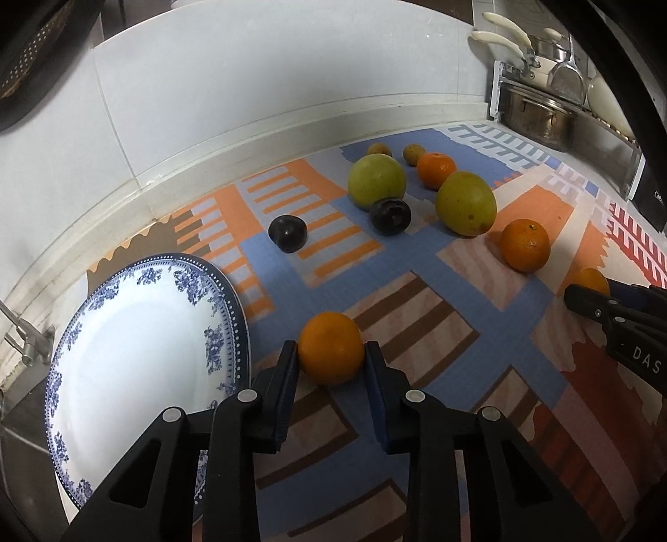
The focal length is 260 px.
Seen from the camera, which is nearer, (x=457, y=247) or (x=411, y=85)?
(x=457, y=247)

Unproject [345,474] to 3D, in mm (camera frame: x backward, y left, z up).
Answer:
(-89, -7, -83)

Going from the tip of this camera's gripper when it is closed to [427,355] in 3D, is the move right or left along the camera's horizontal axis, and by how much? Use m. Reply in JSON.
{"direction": "right", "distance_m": 0.051}

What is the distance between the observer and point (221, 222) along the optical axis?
220 millimetres

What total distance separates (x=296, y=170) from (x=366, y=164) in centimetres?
11.0

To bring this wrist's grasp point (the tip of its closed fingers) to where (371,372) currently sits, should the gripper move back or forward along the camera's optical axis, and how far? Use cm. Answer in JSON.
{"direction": "back", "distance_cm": 4.0}

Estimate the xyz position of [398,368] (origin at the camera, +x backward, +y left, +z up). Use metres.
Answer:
(-0.119, -0.034, -0.043)

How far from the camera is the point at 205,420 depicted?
0.214 feet

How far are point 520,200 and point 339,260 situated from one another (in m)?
0.211

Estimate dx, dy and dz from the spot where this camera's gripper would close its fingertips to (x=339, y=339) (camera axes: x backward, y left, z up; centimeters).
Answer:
(2.8, -0.4, 1.2)

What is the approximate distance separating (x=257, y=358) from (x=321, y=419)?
0.158 ft

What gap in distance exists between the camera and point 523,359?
0.357 feet

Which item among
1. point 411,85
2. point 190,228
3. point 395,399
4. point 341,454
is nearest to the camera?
point 395,399

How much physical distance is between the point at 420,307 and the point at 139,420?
18.1 cm

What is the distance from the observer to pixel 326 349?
3.91 inches

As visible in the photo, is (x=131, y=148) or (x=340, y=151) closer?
(x=131, y=148)

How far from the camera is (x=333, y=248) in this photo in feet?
0.592

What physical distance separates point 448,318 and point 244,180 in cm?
24.5

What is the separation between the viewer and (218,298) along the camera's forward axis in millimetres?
145

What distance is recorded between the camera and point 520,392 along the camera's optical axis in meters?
0.098

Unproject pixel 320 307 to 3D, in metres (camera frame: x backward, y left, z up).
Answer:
(-0.149, 0.005, -0.014)

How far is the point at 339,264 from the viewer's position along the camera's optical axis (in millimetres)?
170

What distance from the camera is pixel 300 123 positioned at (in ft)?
0.916

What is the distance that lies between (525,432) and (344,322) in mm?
111

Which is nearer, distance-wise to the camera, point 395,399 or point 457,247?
point 395,399

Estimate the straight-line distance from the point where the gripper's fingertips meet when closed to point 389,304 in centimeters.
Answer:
4.3

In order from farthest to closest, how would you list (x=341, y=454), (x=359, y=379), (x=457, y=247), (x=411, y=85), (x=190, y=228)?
(x=411, y=85)
(x=190, y=228)
(x=457, y=247)
(x=359, y=379)
(x=341, y=454)
